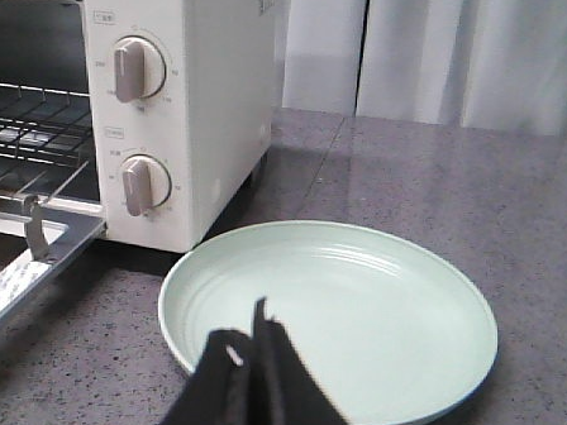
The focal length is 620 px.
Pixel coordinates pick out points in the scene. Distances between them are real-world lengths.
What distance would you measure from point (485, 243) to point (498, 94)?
0.911ft

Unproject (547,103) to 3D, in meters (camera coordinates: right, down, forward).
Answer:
(0.289, -0.121, 0.714)

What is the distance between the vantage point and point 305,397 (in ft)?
0.284

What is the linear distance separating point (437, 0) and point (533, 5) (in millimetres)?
96

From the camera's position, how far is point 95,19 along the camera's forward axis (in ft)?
1.160

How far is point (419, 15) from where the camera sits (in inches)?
27.58

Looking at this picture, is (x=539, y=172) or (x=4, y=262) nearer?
(x=4, y=262)

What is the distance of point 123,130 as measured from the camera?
38.3 centimetres

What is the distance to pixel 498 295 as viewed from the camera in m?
0.442

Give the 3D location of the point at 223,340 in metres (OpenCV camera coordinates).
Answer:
(-0.010, 0.022, 0.107)

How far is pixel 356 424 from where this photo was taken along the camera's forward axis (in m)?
0.301

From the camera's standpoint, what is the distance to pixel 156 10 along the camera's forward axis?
1.126 ft

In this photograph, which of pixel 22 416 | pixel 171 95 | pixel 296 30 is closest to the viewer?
pixel 22 416

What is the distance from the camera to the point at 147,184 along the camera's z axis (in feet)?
1.277

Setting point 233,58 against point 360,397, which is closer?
point 360,397

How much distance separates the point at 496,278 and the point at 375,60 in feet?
1.151

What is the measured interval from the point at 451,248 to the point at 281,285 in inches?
5.82

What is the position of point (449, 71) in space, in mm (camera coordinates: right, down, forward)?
(185, -158, 714)

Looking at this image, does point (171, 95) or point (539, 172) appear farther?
point (539, 172)

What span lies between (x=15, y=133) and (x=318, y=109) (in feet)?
1.180

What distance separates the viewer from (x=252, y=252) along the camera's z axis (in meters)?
0.447

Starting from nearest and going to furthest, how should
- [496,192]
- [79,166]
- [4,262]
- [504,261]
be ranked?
1. [4,262]
2. [504,261]
3. [79,166]
4. [496,192]

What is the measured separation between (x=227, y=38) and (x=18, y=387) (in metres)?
0.251
